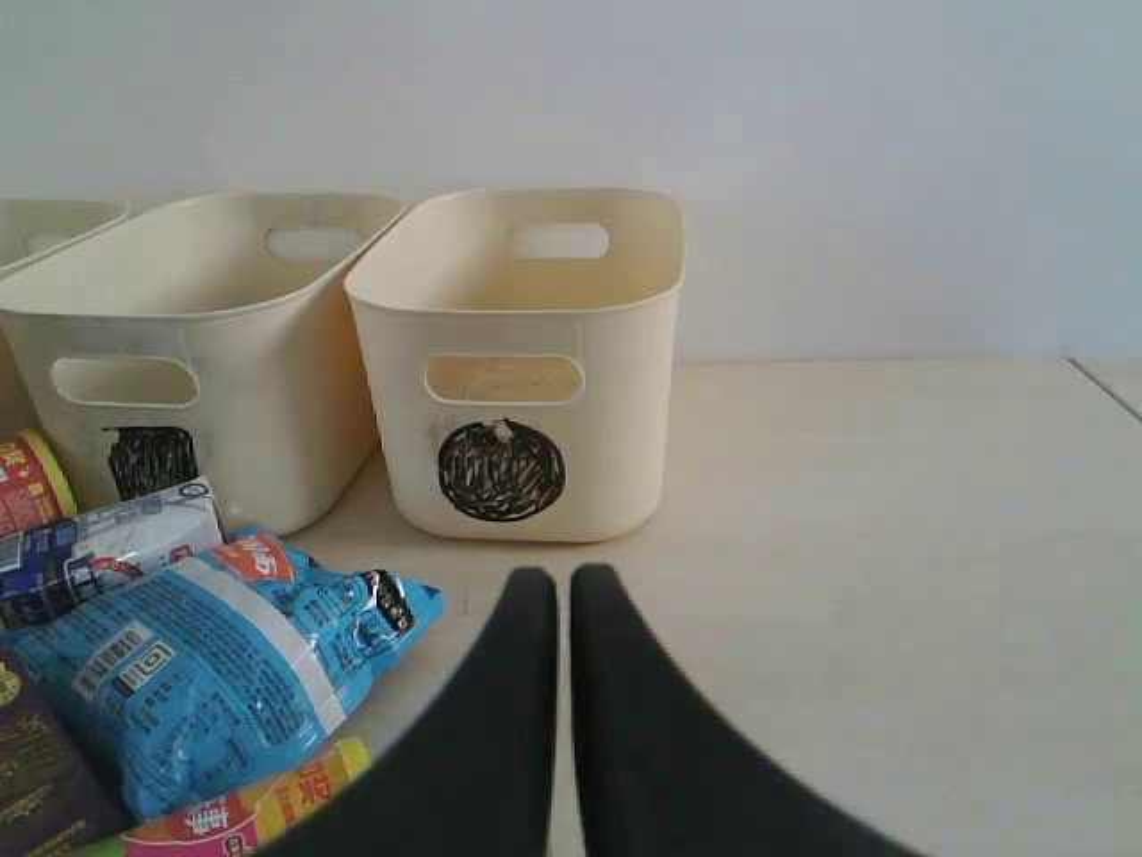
Question: Give me the width of the circle bin seen at 513,420, please.
Answer: Roughly 15.6 centimeters.

